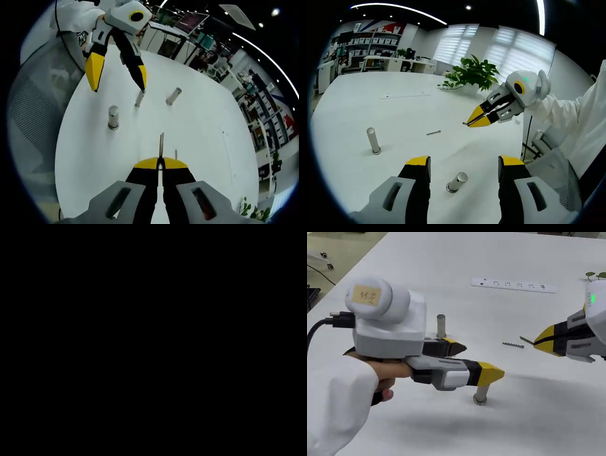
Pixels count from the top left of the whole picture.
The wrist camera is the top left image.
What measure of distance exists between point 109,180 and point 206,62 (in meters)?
2.49

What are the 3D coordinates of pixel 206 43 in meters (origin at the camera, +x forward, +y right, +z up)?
(1.264, 0.912, 1.260)

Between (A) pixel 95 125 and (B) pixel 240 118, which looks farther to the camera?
(B) pixel 240 118

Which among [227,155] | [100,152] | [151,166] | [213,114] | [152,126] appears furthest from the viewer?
[213,114]

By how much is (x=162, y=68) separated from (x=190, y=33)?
0.35 meters

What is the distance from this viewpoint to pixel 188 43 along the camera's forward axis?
5.057 feet

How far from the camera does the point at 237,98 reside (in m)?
2.76

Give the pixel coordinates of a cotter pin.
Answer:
[161,140]

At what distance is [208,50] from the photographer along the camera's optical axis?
4.348ft

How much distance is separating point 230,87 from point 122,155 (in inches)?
140.74

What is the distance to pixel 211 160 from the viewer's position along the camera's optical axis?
0.27 metres

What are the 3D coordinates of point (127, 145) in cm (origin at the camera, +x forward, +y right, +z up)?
(20.6, -6.2, -6.9)

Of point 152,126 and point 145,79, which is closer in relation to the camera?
point 145,79

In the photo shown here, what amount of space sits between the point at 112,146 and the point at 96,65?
163 mm

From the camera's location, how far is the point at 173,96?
29.8cm

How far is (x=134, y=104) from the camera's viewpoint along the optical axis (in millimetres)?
272

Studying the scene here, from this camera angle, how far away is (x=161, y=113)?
0.963 feet

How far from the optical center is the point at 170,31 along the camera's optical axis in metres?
0.44
